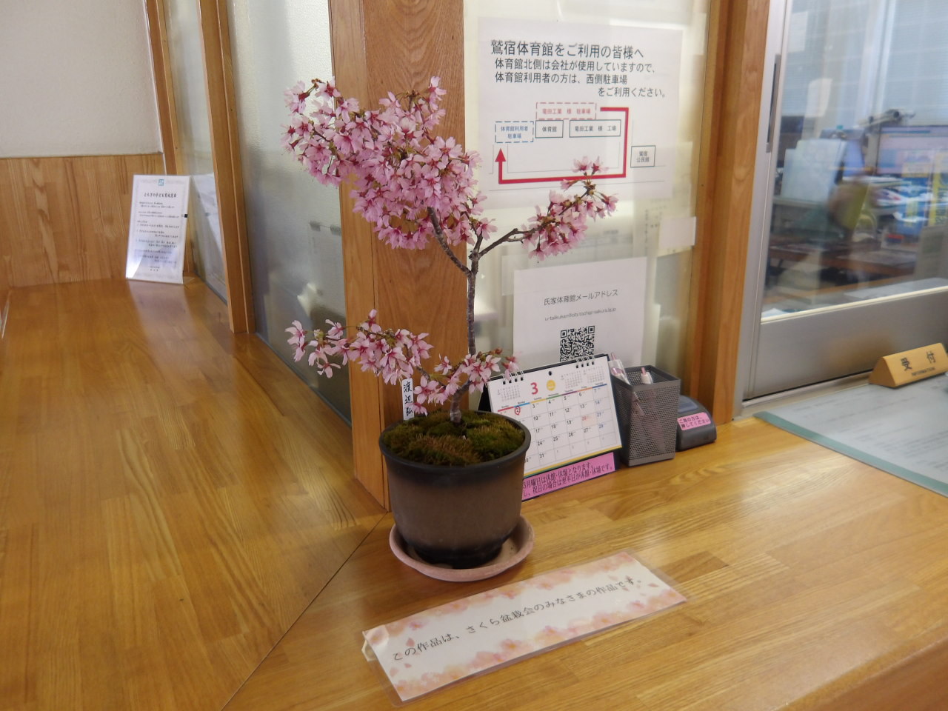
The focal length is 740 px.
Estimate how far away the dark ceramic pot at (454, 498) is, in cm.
70.9
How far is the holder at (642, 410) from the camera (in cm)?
94.1
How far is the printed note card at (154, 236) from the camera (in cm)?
218.3
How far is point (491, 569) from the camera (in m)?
0.719
